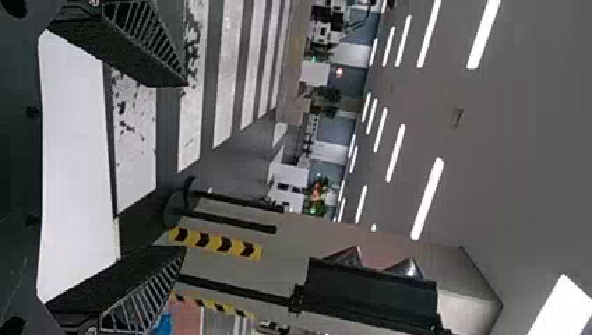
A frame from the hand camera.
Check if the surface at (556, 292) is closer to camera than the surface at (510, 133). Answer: yes
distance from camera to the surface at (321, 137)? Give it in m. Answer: 14.70 metres
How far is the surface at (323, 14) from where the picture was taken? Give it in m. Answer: 8.17 metres
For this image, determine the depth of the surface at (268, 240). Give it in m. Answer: 2.62 metres
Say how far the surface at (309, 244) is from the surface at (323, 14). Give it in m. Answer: 7.34 metres
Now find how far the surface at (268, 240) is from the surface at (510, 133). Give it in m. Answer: 2.29 metres
